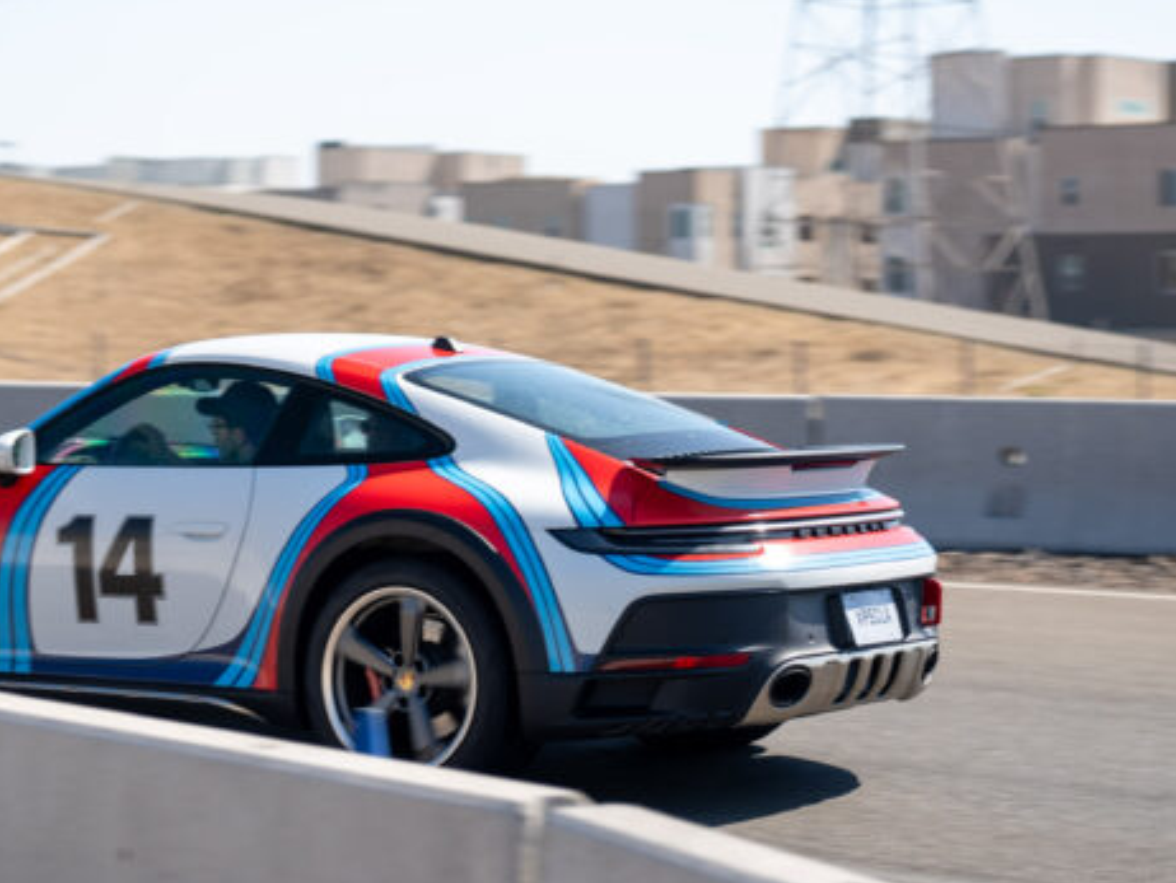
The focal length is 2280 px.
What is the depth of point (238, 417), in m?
7.012
